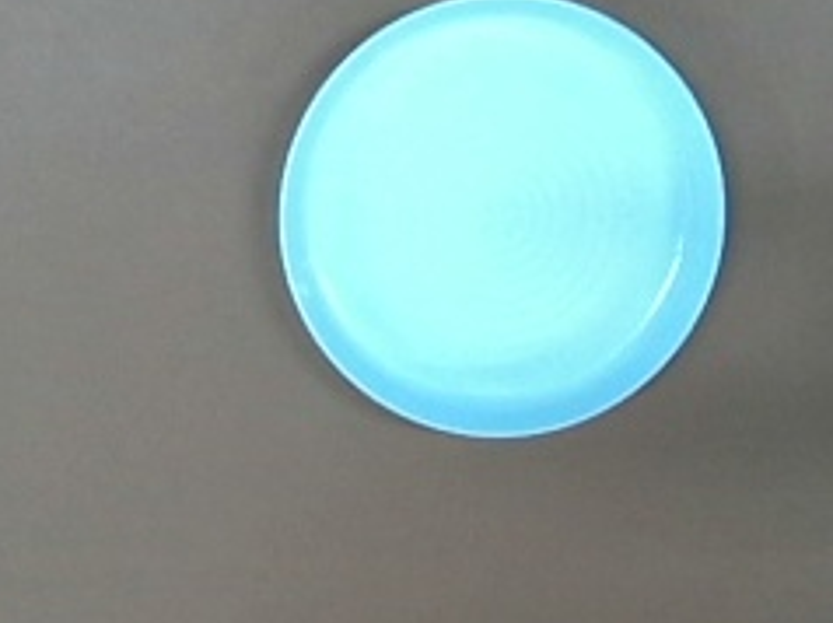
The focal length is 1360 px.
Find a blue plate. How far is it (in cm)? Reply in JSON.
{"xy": [502, 194], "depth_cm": 57.5}
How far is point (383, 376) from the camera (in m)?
0.58
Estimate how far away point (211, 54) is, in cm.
57.3
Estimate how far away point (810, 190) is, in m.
0.58
